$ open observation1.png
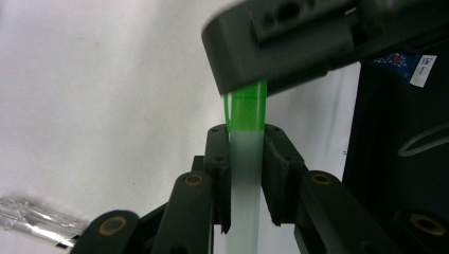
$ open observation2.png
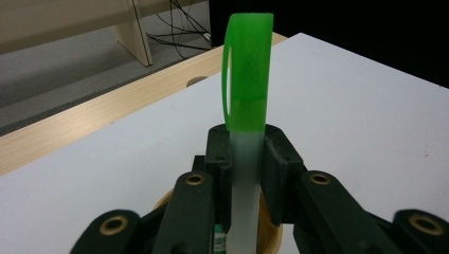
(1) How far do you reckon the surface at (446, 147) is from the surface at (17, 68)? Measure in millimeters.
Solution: 2248
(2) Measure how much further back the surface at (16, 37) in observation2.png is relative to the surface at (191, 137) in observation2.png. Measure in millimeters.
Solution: 875
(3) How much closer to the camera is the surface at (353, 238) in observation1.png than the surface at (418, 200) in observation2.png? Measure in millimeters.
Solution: 168
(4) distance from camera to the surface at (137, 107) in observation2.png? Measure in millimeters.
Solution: 343
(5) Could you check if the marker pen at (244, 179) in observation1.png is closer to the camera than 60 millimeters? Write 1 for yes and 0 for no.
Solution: 0
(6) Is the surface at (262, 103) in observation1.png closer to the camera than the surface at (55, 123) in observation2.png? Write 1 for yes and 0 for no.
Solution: 1
